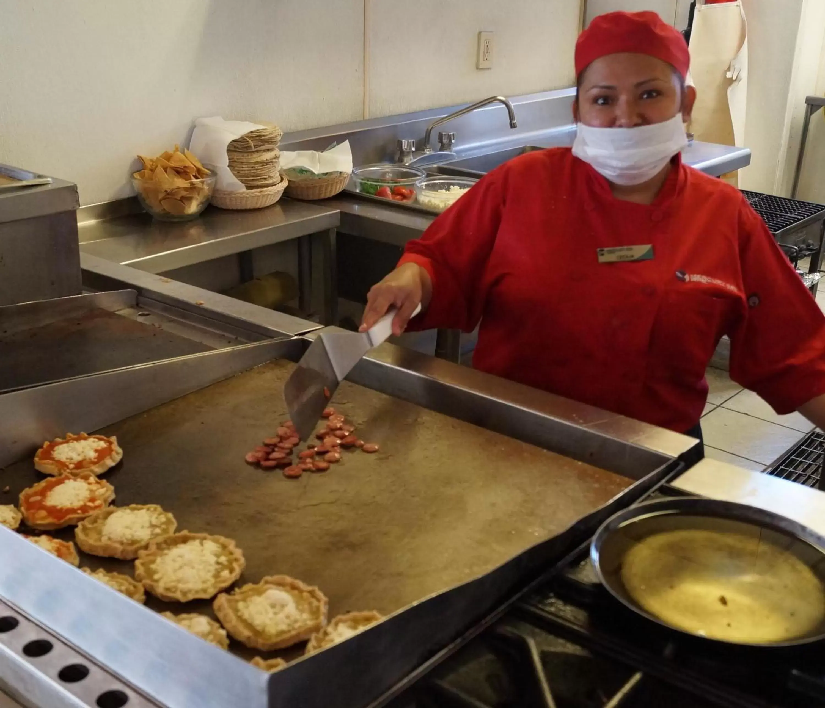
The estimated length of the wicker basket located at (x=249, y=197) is 0.2 metres.
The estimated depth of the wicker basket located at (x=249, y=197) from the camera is 3.0 metres.
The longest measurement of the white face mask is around 0.2 metres.
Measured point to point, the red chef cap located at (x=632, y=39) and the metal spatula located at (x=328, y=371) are 0.7 metres apart.
